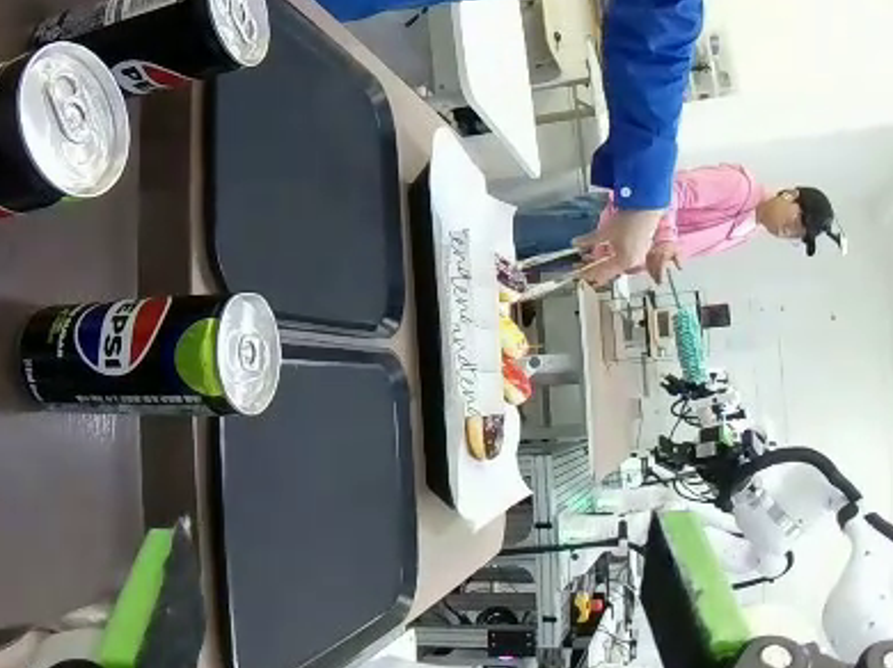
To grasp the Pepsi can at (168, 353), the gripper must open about 1.9 inches.
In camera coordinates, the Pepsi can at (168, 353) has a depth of 12.5 inches.
